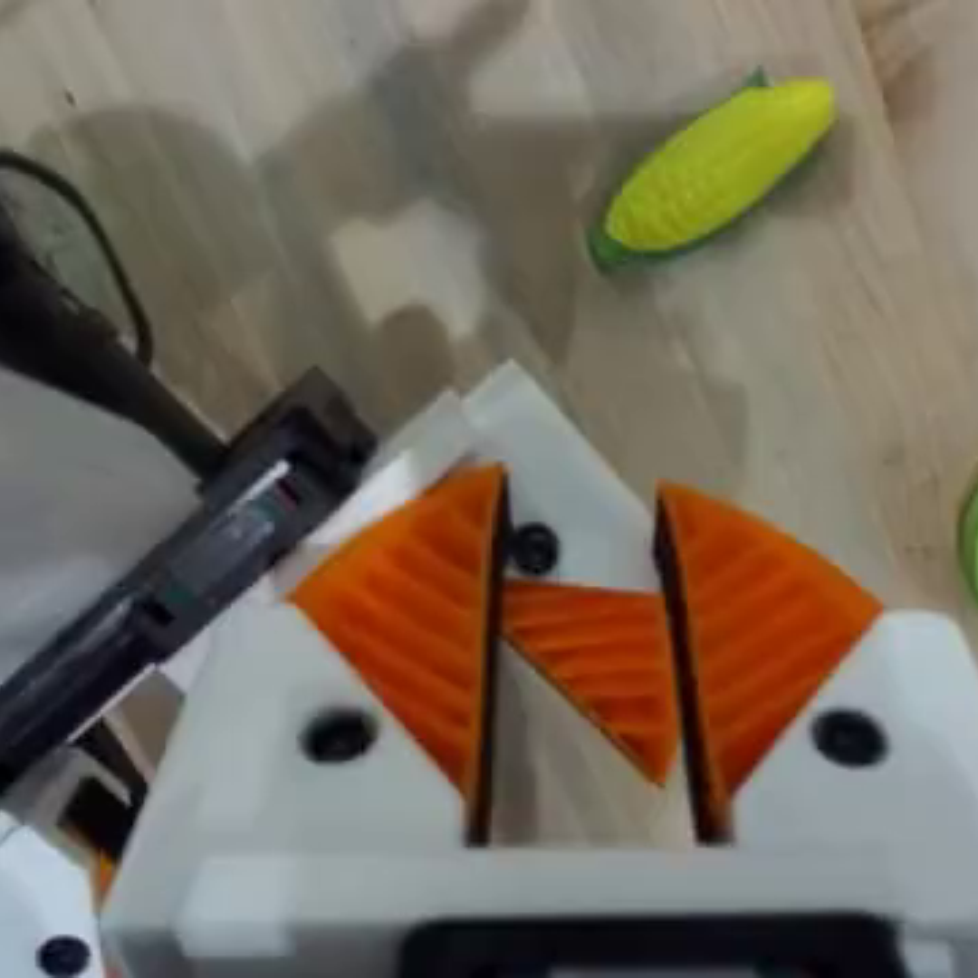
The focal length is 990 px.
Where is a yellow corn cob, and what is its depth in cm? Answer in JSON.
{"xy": [718, 164], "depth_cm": 31.5}
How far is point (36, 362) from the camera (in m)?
0.17
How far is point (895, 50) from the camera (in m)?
0.33
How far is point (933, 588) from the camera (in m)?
0.39
